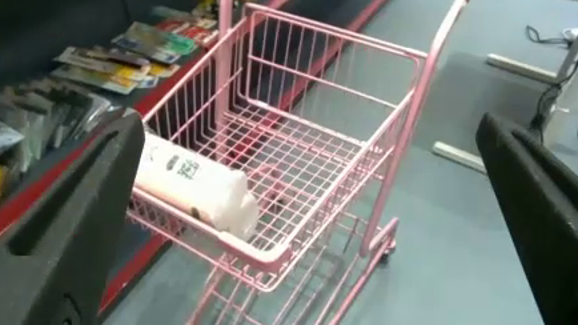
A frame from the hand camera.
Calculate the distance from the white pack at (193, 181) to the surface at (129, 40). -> 79.1 centimetres
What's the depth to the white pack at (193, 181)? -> 56.2 centimetres
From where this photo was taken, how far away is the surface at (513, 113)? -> 176.4 centimetres
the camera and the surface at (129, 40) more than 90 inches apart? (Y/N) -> N
